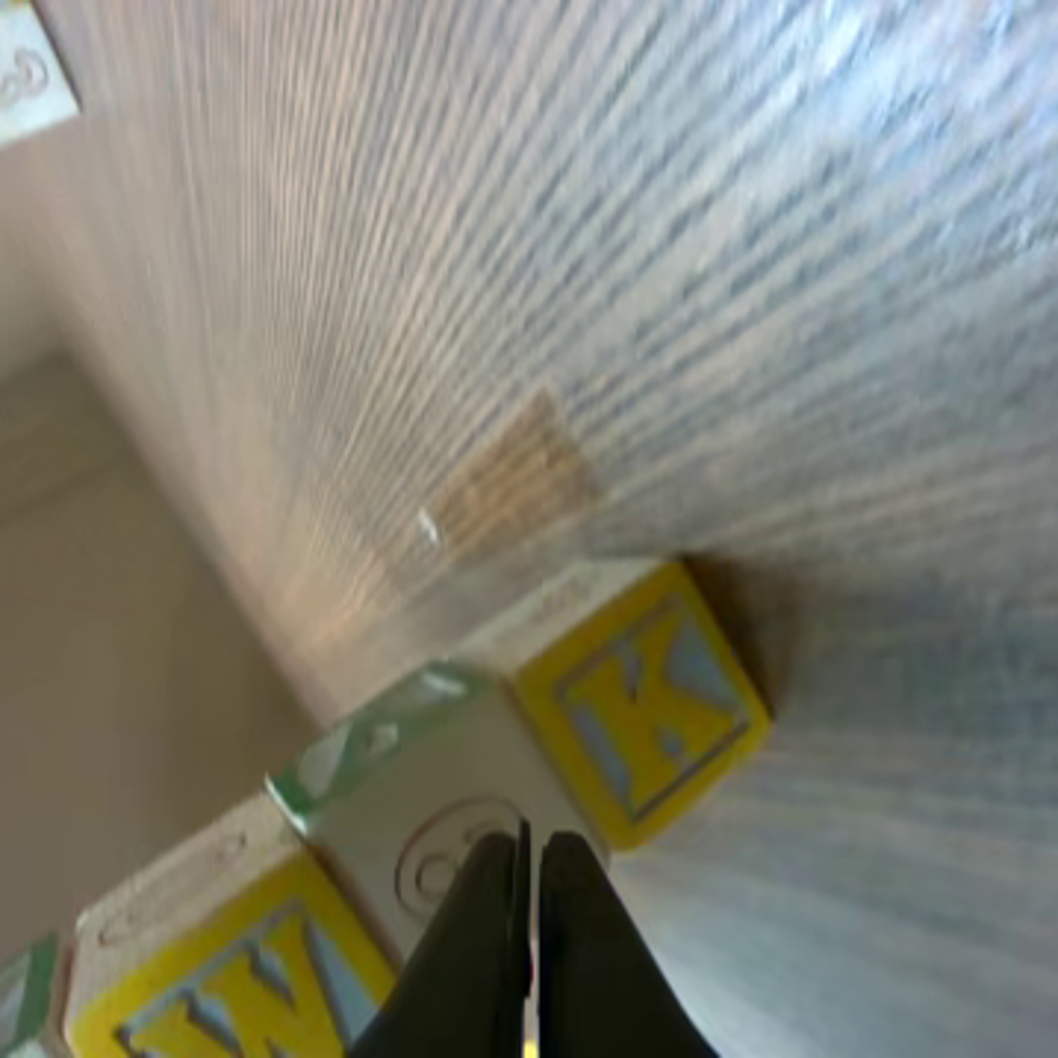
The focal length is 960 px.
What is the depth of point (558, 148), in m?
0.10
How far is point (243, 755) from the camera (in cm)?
82.6
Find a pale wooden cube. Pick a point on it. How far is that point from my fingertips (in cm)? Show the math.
Where the fingertips would meet: pixel (531, 876), depth ~ 9.5 cm
Pale wooden cube: pixel (428, 776), depth ~ 11.2 cm
Ahead = object depth - fingertip depth = 11.2 - 9.5 = 1.7 cm
Right of the fingertips ~ -1.2 cm
Down from the fingertips ~ -0.5 cm
Distance = sqrt(ahead**2 + right**2 + down**2) = sqrt(1.7**2 + (-1.2)**2 + (-0.5)**2) = 2.1 cm
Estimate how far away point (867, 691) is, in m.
0.11
